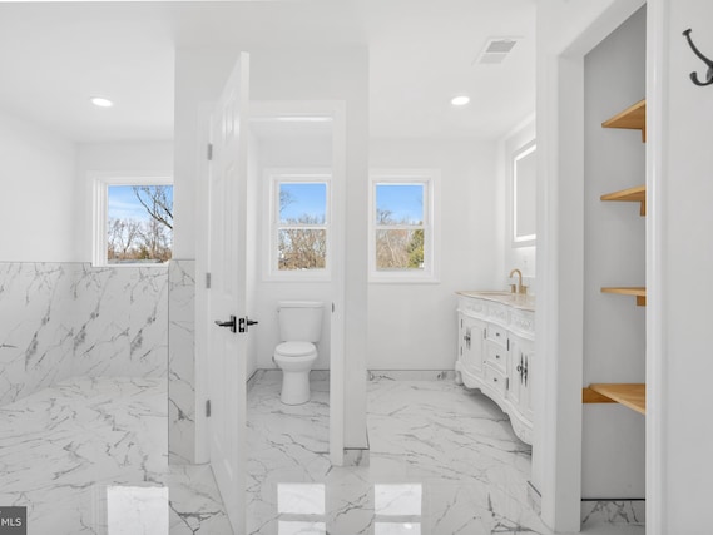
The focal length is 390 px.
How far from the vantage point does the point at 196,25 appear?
82.1 inches

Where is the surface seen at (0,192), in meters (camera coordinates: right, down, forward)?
(-2.88, -0.61, 3.06)

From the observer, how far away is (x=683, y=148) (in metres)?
1.10

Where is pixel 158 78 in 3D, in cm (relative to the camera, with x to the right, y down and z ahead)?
(-137, -131, 266)

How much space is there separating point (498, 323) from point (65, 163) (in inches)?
168

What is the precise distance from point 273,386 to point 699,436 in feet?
10.6

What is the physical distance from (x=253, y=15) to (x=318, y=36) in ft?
1.22

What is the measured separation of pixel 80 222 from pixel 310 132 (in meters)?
2.53

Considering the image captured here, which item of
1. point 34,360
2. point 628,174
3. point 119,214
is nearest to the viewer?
point 628,174

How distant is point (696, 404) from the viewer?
3.50 ft

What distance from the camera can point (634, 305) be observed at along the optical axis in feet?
5.81

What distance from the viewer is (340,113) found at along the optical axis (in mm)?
2295

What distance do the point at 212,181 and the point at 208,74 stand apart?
2.15 ft

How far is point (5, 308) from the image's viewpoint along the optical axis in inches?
121

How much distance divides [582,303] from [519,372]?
3.25 ft

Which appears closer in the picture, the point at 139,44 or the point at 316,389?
the point at 139,44

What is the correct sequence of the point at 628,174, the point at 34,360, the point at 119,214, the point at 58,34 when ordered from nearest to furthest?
the point at 628,174 → the point at 58,34 → the point at 34,360 → the point at 119,214

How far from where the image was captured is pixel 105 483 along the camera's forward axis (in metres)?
2.03

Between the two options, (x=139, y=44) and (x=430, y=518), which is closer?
(x=430, y=518)

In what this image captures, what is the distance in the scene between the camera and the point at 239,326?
5.37ft

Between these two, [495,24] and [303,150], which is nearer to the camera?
[495,24]

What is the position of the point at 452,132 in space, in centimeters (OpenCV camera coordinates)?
(93, -130, 383)

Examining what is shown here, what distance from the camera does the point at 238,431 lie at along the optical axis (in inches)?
63.7
